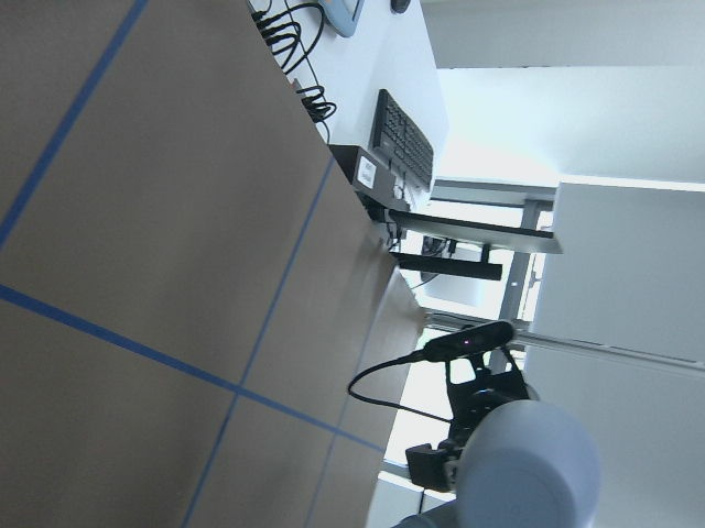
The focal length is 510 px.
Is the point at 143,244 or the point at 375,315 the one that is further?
the point at 375,315

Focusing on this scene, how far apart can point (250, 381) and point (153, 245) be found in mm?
272

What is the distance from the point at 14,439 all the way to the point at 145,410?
14.5 centimetres

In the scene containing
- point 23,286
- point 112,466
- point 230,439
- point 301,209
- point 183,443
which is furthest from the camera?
point 301,209

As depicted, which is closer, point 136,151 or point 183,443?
point 136,151

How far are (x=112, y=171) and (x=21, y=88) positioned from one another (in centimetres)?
10.4

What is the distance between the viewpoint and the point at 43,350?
446 mm

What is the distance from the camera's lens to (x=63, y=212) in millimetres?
440

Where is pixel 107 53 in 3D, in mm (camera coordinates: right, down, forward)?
(-218, -190, 454)

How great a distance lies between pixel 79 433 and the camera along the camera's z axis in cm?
49.2

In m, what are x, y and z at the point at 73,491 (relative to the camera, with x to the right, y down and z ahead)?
(-0.269, 0.217, 0.491)

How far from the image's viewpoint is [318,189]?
81.6 cm

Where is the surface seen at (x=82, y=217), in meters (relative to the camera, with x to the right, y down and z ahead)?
(-0.242, -0.044, 0.458)

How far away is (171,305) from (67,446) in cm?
17.1

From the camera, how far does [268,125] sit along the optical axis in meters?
0.680

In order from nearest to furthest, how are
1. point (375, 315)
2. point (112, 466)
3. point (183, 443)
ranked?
point (112, 466) < point (183, 443) < point (375, 315)

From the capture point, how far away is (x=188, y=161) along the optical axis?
0.563 meters

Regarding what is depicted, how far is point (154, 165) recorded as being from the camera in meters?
0.523

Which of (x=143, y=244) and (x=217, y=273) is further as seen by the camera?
(x=217, y=273)

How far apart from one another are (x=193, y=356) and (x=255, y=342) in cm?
11.8

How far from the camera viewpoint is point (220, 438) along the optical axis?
691 millimetres

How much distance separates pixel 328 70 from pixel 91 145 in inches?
26.87

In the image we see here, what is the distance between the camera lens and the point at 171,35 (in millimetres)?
515
